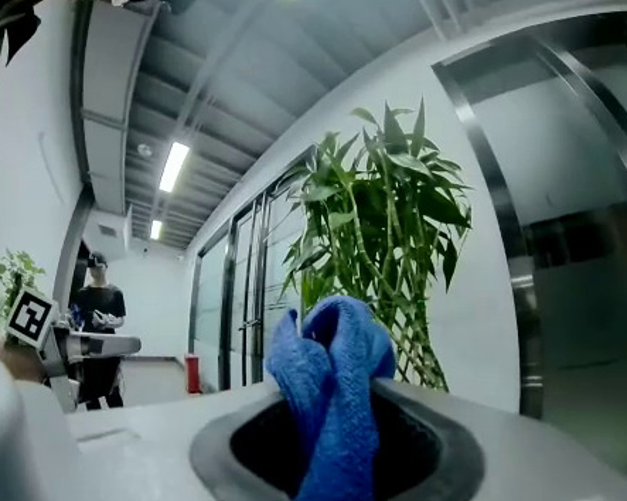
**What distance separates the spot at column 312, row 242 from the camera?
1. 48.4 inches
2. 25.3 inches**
2. 25.3 inches

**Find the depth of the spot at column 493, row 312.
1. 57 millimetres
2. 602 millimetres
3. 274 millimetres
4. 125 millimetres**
2. 602 millimetres

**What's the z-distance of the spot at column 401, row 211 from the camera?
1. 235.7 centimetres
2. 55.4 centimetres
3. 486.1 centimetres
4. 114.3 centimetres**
2. 55.4 centimetres

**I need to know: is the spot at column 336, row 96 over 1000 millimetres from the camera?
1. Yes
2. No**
1. Yes

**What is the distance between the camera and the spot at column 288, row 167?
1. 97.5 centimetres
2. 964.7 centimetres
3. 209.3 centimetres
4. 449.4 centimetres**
3. 209.3 centimetres

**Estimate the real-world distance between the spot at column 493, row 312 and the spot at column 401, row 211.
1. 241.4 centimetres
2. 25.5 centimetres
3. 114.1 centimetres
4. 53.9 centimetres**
4. 53.9 centimetres

